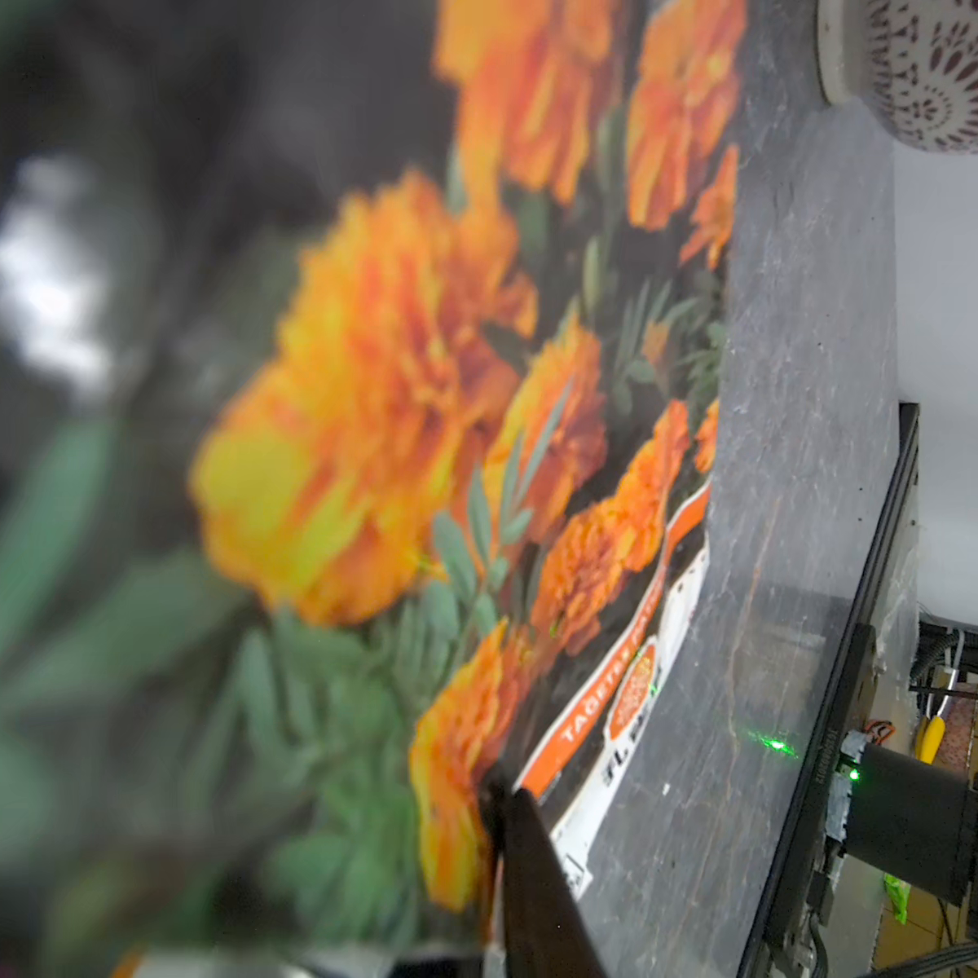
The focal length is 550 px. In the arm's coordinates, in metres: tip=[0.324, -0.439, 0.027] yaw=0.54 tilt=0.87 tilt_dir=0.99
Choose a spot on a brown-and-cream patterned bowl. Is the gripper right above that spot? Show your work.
Brown-and-cream patterned bowl: pixel (930, 59)
Where the gripper would land: (480, 795)
Gap right in the picture ≈ 0.179 m
Gap up in the picture ≈ 0.172 m
Picture right, in the arm's axes = (cos(yaw), sin(yaw)) = (cos(0.54), sin(0.54)) = (0.858, 0.514)
Picture up, in the arm's axes = (-sin(yaw), cos(yaw)) = (-0.514, 0.858)
Move = gap right × picture right + gap up × picture up = 0.179 × (0.858, 0.514) + 0.172 × (-0.514, 0.858) = (0.065, 0.240) m
Goal = tip + move = (0.324, -0.439) + (0.065, 0.240) = (0.389, -0.199) m
Length of the move = √(0.065² + 0.240²) = 0.249 m
Lined up (within 0.02 m)? 0.249 ≥ 0.02, so no
